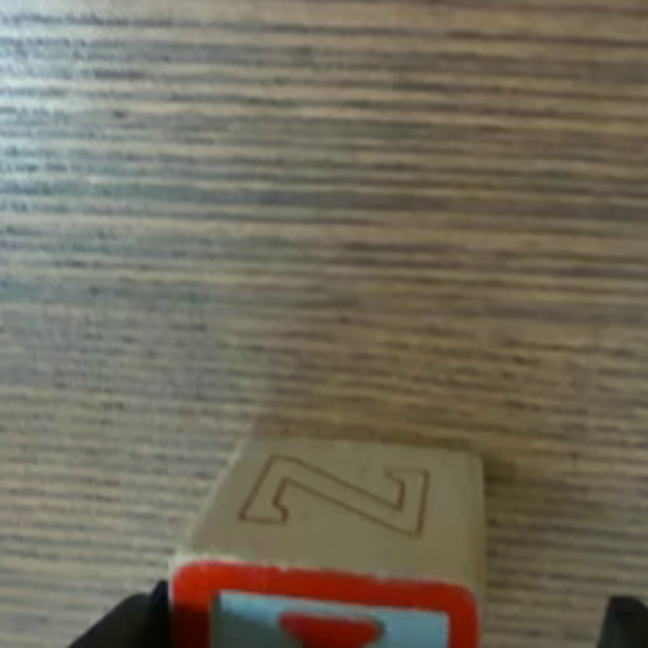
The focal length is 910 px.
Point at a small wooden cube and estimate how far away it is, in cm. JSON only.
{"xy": [326, 579], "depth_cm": 8.4}
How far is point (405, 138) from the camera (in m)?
0.104
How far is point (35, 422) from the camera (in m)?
0.118
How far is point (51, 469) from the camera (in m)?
0.119
